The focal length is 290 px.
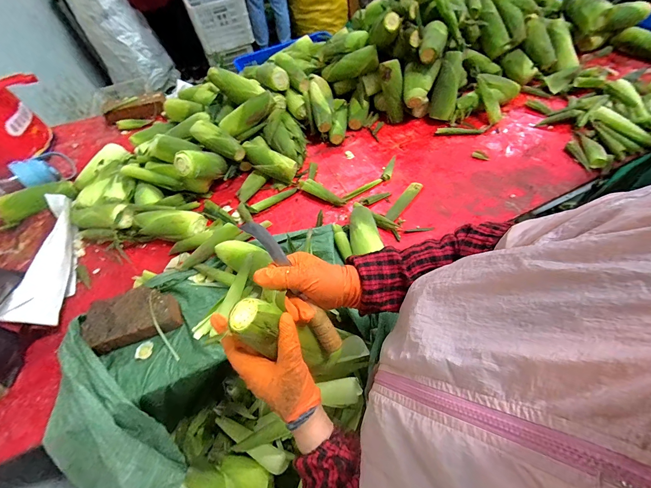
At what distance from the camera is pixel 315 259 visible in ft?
1.20

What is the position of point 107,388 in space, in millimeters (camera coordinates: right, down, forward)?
(-422, 280, 558)

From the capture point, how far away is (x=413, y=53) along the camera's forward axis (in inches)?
34.66

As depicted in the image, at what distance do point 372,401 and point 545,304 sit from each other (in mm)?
188

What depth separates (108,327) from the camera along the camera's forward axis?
1.953ft

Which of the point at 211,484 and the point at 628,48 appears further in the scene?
the point at 628,48

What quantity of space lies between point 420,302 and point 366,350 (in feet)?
1.29

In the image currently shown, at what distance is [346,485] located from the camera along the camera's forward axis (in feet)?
0.98

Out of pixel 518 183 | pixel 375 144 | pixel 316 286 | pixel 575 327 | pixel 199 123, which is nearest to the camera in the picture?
pixel 575 327

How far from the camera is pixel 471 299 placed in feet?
0.82

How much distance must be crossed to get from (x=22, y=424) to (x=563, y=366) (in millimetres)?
866

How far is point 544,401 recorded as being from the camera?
0.594 feet

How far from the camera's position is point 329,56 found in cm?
93.8

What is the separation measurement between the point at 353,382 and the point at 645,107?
1089mm

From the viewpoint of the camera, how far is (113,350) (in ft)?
1.99

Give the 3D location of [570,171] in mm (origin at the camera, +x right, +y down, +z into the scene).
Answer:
(645, -191, 759)

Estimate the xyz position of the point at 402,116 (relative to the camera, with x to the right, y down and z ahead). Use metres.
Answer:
(0.266, -0.440, 0.993)

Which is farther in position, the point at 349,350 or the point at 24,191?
the point at 24,191

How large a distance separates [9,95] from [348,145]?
41.93 inches

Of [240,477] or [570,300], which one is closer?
[570,300]

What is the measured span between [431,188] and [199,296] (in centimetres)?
65.8

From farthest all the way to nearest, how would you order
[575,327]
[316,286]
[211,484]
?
[211,484]
[316,286]
[575,327]

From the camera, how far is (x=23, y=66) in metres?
1.66
